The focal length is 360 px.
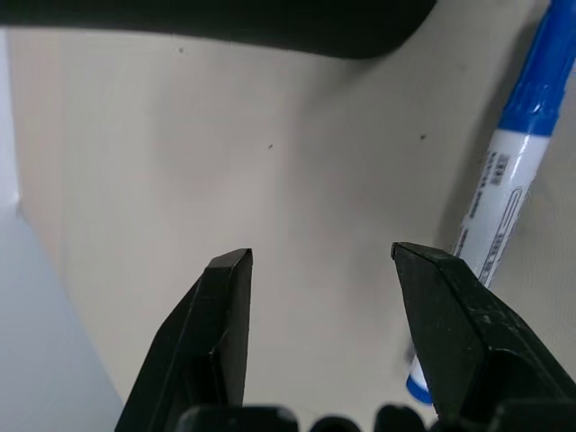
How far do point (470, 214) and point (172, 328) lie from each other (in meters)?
0.093

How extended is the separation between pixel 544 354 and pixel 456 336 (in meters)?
0.014

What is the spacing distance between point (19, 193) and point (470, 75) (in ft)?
2.069

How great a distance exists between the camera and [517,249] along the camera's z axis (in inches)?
4.18

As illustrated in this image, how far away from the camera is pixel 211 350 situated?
61mm

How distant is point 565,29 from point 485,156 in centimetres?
3.6

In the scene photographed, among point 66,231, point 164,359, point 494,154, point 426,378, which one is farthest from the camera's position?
point 66,231

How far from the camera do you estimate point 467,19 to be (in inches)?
4.06

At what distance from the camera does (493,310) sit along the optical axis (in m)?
0.067

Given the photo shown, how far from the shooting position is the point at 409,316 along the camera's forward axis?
0.098 meters

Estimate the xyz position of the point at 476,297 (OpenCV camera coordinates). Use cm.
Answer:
(3.8, 1.6, 7.0)

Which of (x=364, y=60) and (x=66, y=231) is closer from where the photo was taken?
(x=364, y=60)

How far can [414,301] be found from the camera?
0.314 feet

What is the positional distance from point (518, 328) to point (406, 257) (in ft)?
0.138

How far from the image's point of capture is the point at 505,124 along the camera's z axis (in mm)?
101

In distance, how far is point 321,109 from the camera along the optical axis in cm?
14.2

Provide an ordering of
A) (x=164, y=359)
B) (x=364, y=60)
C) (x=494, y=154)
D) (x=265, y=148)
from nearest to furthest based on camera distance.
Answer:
1. (x=164, y=359)
2. (x=494, y=154)
3. (x=364, y=60)
4. (x=265, y=148)

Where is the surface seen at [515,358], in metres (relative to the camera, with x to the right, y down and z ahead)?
(0.040, 0.024, 0.061)

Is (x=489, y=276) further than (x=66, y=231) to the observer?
No

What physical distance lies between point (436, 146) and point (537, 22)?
41 millimetres

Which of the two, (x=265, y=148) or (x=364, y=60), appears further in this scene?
(x=265, y=148)

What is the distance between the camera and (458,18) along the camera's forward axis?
0.105 metres

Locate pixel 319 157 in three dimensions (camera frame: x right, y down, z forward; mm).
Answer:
(14, -25, 148)
